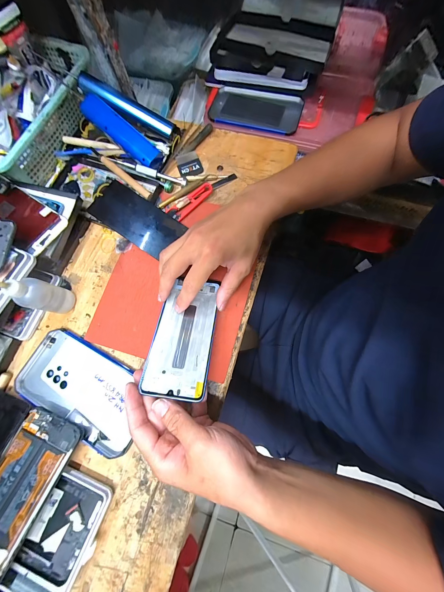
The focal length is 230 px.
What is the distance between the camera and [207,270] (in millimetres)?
251

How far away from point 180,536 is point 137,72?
91.6cm

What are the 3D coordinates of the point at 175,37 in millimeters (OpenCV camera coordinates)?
(-122, -680, 593)

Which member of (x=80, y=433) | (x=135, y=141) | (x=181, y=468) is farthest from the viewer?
(x=135, y=141)

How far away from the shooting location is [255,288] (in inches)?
12.94

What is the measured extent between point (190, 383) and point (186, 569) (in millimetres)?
991

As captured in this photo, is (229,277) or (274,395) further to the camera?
(274,395)

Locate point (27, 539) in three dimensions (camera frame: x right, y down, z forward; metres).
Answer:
(-0.209, 0.262, 0.242)

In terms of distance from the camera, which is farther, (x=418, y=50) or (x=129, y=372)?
(x=418, y=50)

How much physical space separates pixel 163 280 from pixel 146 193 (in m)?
0.169

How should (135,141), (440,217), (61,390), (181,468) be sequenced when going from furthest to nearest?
(135,141), (61,390), (440,217), (181,468)

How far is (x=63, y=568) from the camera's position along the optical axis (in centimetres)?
23.1

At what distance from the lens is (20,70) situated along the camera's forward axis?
0.309 metres

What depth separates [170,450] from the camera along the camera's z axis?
217 mm

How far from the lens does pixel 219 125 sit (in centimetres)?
43.7

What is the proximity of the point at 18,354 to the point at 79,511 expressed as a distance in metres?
0.209

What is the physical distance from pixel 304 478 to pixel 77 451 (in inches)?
10.59

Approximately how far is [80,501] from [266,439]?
0.333 metres

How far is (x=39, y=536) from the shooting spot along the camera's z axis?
0.799 feet

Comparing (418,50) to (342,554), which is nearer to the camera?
(342,554)

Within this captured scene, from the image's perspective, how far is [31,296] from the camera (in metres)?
0.271

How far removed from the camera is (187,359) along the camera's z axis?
266 mm

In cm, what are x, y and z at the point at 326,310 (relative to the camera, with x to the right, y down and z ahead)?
(16.5, 2.3, 35.7)
